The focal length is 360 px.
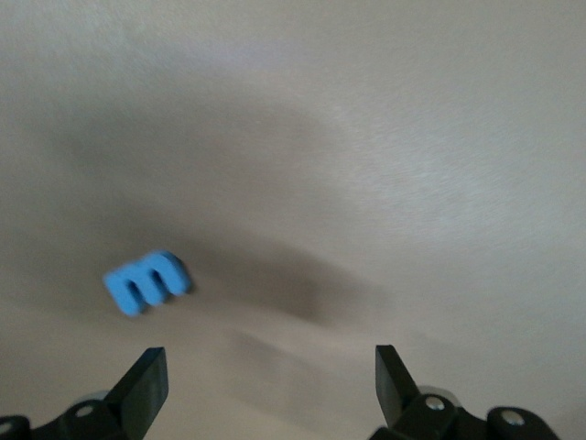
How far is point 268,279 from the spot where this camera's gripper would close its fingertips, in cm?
3.8

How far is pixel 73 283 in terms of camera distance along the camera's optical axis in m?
0.188

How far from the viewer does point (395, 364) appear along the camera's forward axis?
12.9 cm

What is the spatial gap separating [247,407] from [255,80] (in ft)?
0.584

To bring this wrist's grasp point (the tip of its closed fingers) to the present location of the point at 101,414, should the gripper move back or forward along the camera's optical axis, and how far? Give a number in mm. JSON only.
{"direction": "back", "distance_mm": 63}

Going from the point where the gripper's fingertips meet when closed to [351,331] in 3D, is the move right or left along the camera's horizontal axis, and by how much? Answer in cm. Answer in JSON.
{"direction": "right", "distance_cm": 4.2}

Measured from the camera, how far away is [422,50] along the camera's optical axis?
166 millimetres

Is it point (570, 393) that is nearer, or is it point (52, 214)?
point (52, 214)

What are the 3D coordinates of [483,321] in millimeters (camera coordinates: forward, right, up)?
(193, 104, -55)

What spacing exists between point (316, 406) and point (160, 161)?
160mm

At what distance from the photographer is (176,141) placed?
0.571 ft

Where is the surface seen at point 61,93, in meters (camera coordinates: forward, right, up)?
(0.169, -0.112, 0.062)

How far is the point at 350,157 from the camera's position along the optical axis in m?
0.176

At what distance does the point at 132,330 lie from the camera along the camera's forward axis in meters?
0.194

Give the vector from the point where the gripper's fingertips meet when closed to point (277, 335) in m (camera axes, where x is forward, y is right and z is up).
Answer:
(0.031, 0.001, -0.003)

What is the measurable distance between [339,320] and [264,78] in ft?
0.427

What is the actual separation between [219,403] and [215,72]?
179 millimetres

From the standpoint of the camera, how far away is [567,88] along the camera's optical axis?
16.9 centimetres

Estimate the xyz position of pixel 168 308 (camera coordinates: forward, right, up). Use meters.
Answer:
(0.191, -0.069, -0.047)

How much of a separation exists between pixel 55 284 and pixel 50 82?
4.05 inches

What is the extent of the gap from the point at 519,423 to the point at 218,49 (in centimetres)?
18.0

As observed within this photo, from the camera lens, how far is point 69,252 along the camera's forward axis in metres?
0.185

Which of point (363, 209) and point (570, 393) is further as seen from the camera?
point (570, 393)

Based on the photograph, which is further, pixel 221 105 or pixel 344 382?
pixel 344 382

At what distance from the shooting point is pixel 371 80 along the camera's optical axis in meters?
0.168
